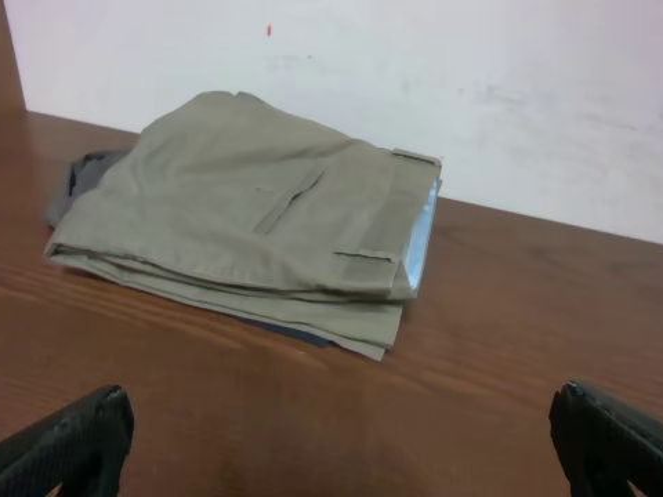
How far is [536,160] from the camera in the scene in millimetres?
552

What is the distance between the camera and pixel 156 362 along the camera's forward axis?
0.304m

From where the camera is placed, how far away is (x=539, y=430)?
0.300 metres

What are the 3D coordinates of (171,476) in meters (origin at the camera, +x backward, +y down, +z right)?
(-0.240, 0.122, -0.085)

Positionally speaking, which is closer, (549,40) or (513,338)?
(513,338)

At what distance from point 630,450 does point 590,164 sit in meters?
0.561

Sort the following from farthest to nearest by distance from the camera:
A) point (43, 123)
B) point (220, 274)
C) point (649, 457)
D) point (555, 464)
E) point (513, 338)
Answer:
point (43, 123) > point (513, 338) > point (220, 274) > point (555, 464) > point (649, 457)

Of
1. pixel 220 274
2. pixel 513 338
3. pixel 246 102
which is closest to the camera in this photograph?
pixel 220 274

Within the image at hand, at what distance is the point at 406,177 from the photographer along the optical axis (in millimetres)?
432

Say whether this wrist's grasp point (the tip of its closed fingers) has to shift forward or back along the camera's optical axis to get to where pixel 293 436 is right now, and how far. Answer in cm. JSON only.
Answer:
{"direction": "forward", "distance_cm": 17.5}

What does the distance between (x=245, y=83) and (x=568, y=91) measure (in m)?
0.388

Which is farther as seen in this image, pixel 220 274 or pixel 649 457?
pixel 220 274

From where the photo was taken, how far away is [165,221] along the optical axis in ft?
1.178

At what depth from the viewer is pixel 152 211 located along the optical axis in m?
0.364

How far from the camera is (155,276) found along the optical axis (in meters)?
0.351

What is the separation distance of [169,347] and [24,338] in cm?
9.4

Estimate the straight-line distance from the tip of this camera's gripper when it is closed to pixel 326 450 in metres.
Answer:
0.191

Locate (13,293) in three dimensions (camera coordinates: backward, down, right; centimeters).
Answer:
(-33.8, 3.4, -23.8)

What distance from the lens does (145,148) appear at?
41.4 centimetres

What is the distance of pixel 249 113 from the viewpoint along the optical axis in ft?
1.515

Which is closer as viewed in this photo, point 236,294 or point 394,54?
point 236,294

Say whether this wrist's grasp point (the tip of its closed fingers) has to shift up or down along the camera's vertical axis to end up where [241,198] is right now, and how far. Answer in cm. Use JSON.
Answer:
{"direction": "up", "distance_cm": 7.7}

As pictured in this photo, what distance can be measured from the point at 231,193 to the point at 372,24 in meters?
0.275

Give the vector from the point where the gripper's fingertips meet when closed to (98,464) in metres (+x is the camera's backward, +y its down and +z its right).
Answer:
(0.011, 0.007, -0.045)

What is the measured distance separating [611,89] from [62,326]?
58.8 centimetres

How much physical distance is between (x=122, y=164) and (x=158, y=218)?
0.079 metres

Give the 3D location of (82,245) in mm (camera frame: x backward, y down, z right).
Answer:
(-334, -3, -184)
